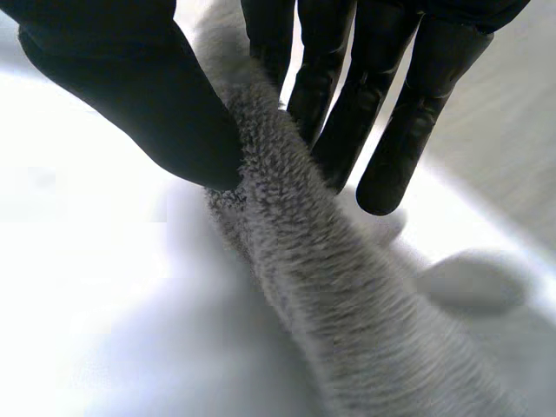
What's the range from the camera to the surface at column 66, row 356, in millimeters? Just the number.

179

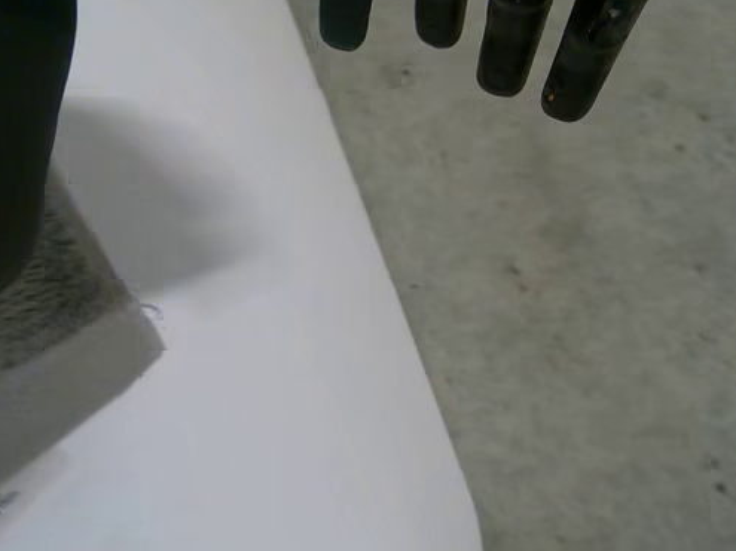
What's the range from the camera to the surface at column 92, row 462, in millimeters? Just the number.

165

